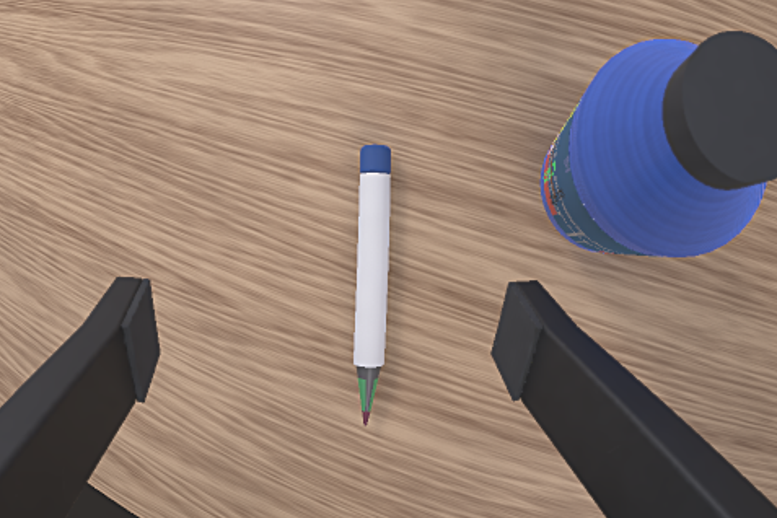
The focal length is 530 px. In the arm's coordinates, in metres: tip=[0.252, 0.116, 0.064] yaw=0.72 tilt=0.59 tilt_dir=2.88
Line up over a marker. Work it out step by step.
Marker: pixel (372, 271)
Spot straight below the gripper: (397, 289)
Offset right in the picture ≈ -0.010 m
Offset up in the picture ≈ 0.009 m
Picture right, in the arm's axes = (cos(yaw), sin(yaw)) = (cos(0.72), sin(0.72)) = (0.752, 0.659)
Picture up, in the arm's axes = (-sin(yaw), cos(yaw)) = (-0.659, 0.752)
Move = offset right × picture right + offset up × picture up = -0.010 × (0.752, 0.659) + 0.009 × (-0.659, 0.752) = (-0.013, 0.000) m
New position = tip + move = (0.252, 0.116) + (-0.013, 0.000) = (0.239, 0.116) m
Distance to move = √((-0.013)² + 0.000²) = 0.013 m
Lined up to begin with (within 0.02 m)? 0.013 < 0.02, so yes
